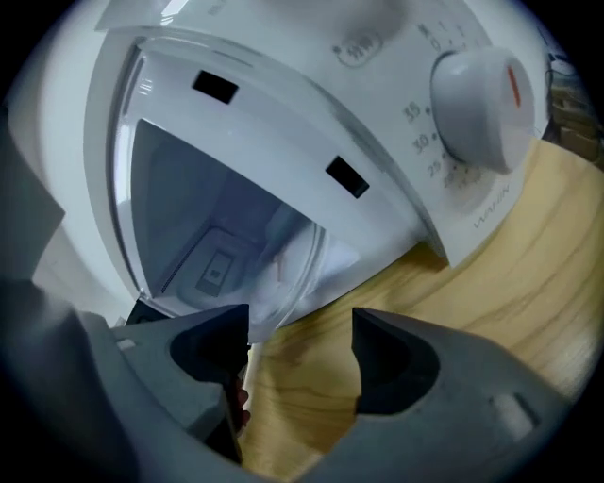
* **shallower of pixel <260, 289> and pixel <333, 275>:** pixel <333, 275>
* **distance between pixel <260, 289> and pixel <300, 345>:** 0.140 meters
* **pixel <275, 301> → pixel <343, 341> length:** 0.110 meters
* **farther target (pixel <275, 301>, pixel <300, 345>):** pixel <275, 301>
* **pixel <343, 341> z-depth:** 0.127 meters
